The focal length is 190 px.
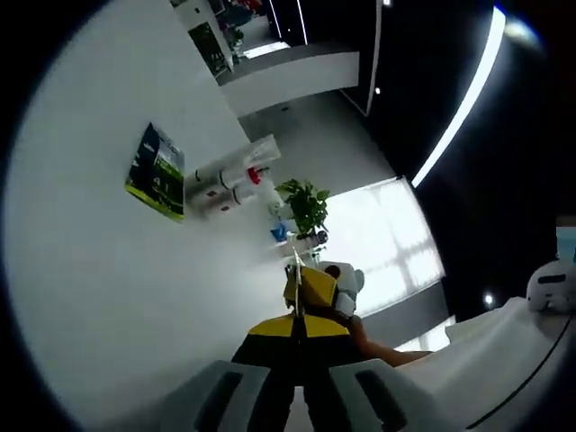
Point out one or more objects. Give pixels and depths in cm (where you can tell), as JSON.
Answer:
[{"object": "bright window", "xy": [388, 244]}, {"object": "potted plant", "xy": [307, 205], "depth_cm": 112.5}, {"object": "red cap", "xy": [255, 175], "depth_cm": 34.5}, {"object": "white table", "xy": [99, 297]}]

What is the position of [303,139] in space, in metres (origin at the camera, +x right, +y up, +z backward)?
(0.122, 1.456, -2.904)

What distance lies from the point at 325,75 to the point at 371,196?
1957 mm

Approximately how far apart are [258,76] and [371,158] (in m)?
2.082

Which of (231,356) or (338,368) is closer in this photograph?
(338,368)

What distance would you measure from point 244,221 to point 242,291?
0.252 meters

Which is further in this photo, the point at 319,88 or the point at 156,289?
the point at 319,88

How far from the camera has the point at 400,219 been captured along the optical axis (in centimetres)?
247.0

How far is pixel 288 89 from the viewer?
222.2 centimetres

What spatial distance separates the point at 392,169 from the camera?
8.665 feet

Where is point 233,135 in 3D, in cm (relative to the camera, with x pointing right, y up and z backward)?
(-29.3, 43.2, -77.8)

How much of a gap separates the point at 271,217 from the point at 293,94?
2.322 m

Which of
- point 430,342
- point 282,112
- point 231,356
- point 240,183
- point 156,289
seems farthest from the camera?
point 282,112

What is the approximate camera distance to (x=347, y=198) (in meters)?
2.640

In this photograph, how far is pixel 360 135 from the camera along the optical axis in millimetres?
2834

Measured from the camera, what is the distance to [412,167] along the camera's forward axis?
2491 mm

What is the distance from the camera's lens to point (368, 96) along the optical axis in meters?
2.392

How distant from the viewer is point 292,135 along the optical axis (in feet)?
9.665
